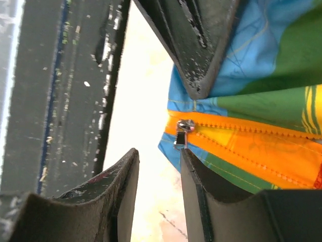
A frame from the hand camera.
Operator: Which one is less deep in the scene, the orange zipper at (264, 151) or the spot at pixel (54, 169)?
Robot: The orange zipper at (264, 151).
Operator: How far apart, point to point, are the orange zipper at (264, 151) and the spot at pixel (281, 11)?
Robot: 3.3 inches.
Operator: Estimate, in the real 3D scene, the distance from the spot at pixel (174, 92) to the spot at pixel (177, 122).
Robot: 0.8 inches.
